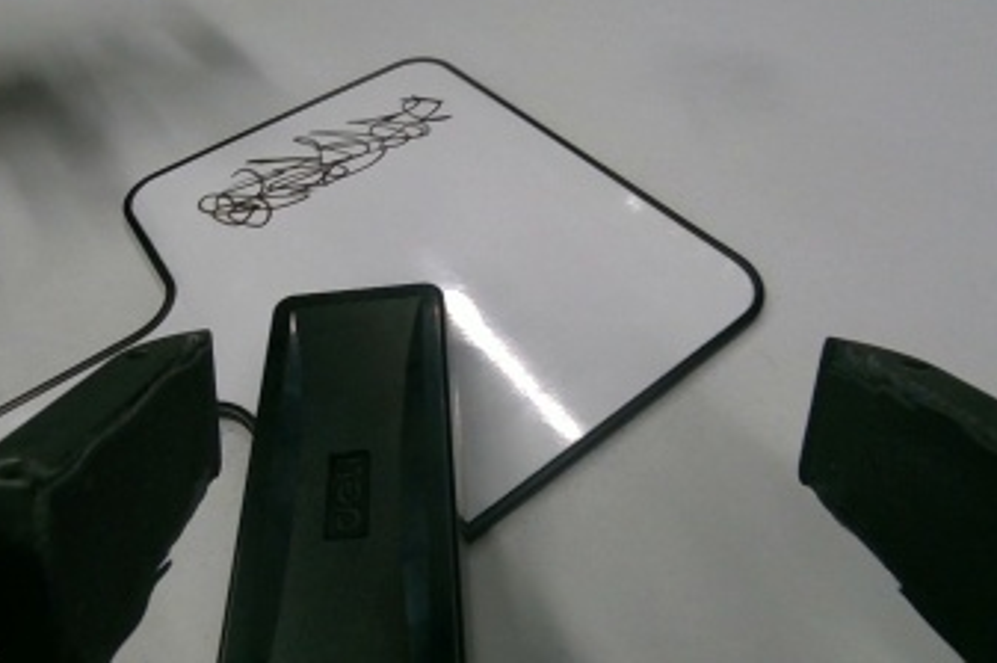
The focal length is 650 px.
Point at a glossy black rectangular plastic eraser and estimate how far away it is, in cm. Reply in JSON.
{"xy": [344, 581], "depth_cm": 13.2}
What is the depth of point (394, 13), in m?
0.355
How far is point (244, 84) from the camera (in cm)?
32.4
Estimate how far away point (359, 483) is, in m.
0.146
